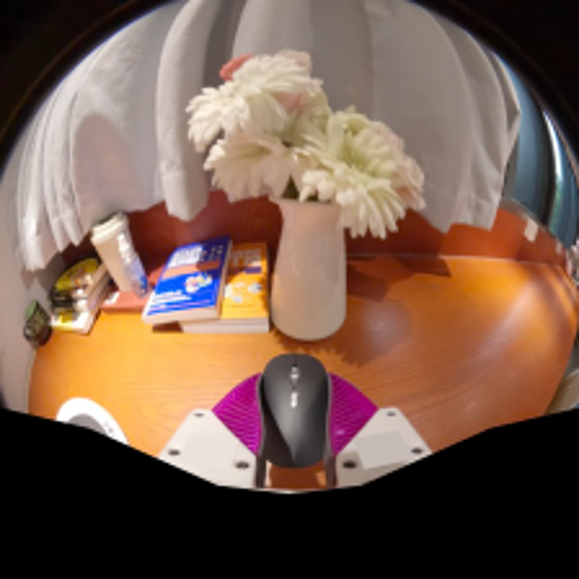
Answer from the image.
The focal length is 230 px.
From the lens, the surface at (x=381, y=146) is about 153 millimetres away.
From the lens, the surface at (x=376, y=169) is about 156 millimetres away.
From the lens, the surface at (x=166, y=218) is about 430 millimetres away.
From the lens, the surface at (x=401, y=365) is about 312 millimetres away.
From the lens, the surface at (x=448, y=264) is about 519 millimetres away.
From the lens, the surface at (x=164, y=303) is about 339 millimetres away.
